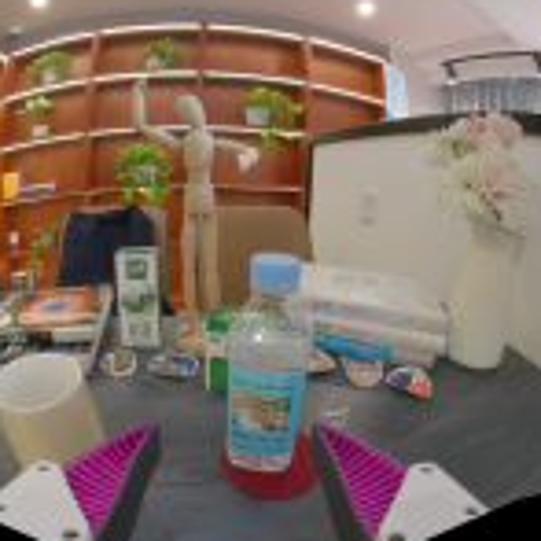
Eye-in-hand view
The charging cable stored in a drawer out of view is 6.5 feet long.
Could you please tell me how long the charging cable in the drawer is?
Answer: 6.5 feet
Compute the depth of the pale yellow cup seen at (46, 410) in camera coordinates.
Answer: About 5.9 in
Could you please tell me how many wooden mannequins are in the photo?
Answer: One
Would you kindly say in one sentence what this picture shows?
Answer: A gripper with magenta pads faces a bottle on a cluttered dark table, with wooden shelves and potted plants in the background.
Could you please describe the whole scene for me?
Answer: A dark tabletop holds a clear plastic bottle with a blue cap on a red round base, along with a pale cup, a wooden mannequin, cartons, stacked packages and a white vase of flowers. Two gripper fingers with magenta ridged pads reach in from the bottom of the view. Behind the table are chairs and a wooden shelf unit decorated with green plants.
